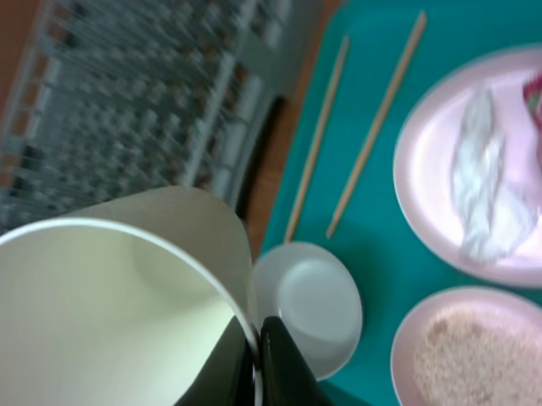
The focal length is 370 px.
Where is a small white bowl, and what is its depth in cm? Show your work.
Pixel: (305, 292)
Edges: (259, 261), (357, 344)
Span in the image = sqrt((357 - 259)^2 + (344 - 261)^2) = 128 px
Real span: about 11.5 cm
Distance = focal length * real span / span in the image = 370 * 11.5 / 128 = 33.2 cm
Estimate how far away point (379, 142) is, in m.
0.359
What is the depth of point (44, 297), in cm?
11.0
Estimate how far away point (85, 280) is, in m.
0.127
